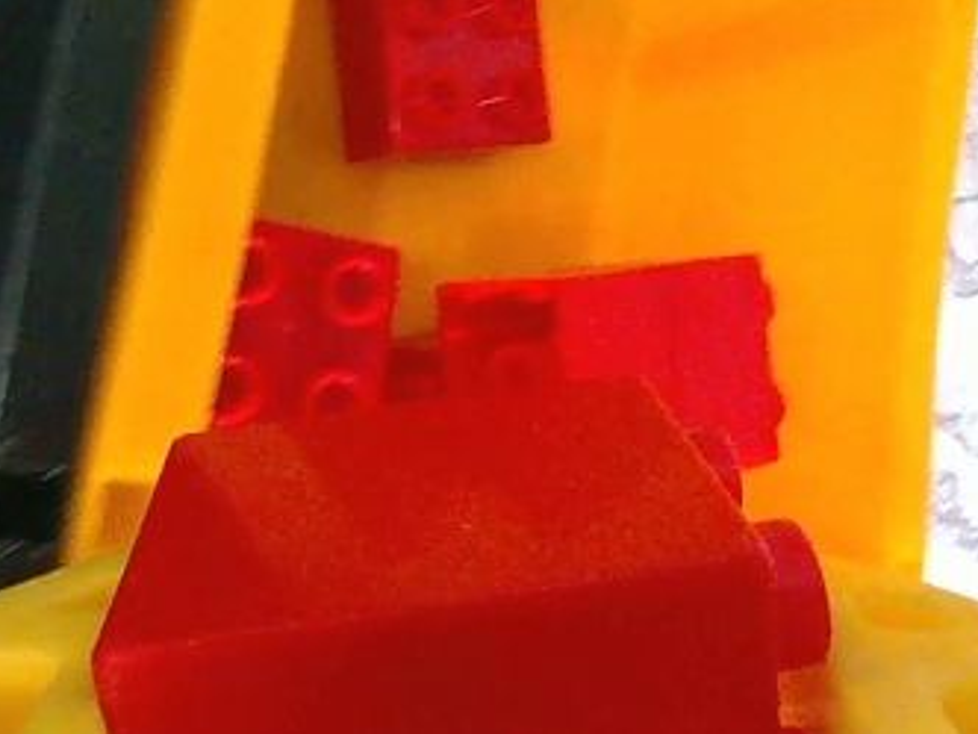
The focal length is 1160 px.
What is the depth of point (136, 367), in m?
0.11
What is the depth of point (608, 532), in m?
0.07
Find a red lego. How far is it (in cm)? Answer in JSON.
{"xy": [437, 685], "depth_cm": 6.6}
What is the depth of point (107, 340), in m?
0.11
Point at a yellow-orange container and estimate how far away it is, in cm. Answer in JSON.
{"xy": [849, 81], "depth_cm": 18.7}
